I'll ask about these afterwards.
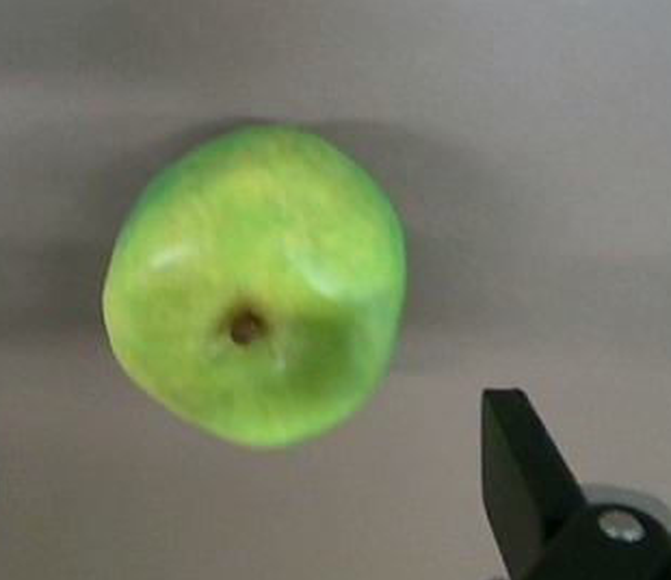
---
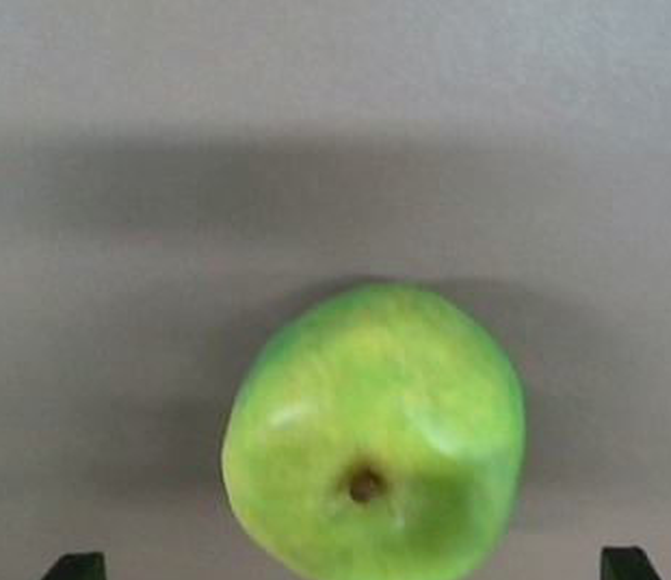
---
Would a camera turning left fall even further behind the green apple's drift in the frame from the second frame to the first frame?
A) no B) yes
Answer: A
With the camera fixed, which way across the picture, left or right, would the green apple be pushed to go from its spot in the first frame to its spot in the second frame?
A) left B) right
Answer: B
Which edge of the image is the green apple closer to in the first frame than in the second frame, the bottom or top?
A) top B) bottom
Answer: A
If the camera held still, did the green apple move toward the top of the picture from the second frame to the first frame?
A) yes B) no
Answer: A
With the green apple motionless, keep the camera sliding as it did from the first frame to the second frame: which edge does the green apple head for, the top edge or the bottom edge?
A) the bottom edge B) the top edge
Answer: A
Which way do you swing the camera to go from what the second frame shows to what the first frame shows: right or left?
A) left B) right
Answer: B
